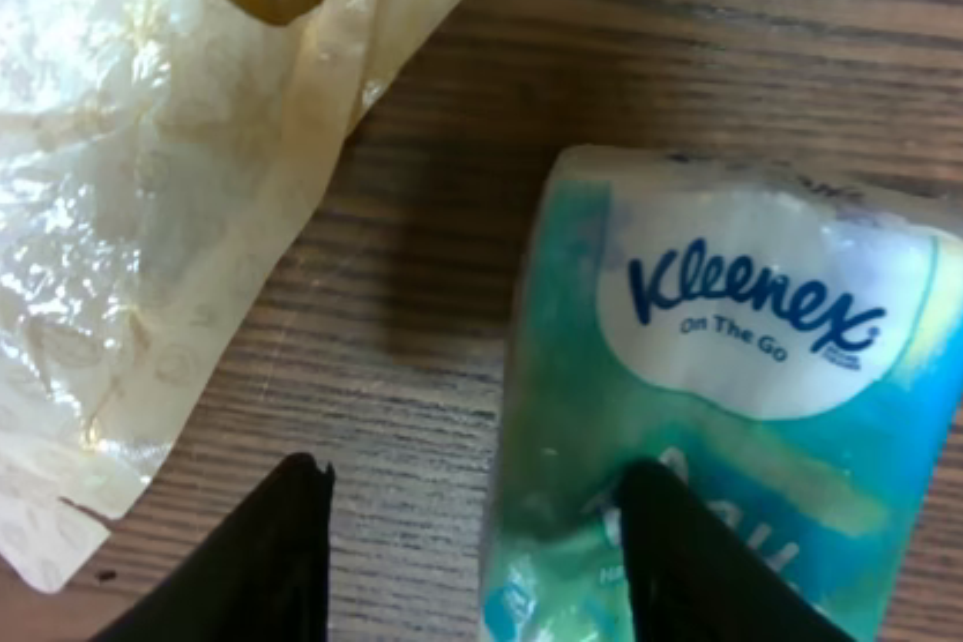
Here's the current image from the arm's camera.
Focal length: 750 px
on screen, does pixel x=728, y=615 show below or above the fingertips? below
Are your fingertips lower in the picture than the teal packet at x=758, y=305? yes
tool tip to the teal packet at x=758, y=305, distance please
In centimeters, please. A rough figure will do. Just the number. 4
